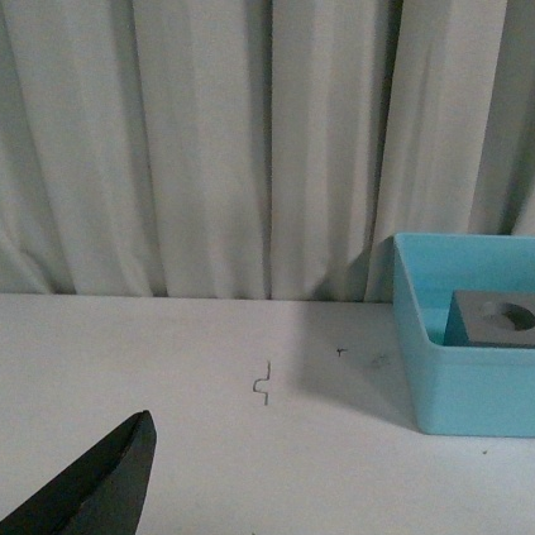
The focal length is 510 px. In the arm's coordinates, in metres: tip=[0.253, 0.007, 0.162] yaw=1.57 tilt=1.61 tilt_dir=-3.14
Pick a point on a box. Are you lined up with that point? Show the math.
Box: at (468, 391)
Where the gripper would land if lowered straight down: below the picture
Offset right in the picture ≈ 0.139 m
Offset up in the picture ≈ 0.265 m
Picture right, in the arm's axes = (cos(yaw), sin(yaw)) = (cos(1.57), sin(1.57)) = (0.001, 1.000)
Picture up, in the arm's axes = (-sin(yaw), cos(yaw)) = (-1.000, 0.001)
Move = offset right × picture right + offset up × picture up = 0.139 × (0.001, 1.000) + 0.265 × (-1.000, 0.001) = (-0.265, 0.139) m
Goal = tip + move = (0.253, 0.007) + (-0.265, 0.139) = (-0.012, 0.146) m
Distance to move = √((-0.265)² + 0.139²) = 0.299 m
Lined up (within 0.02 m)? 0.299 ≥ 0.02, so no
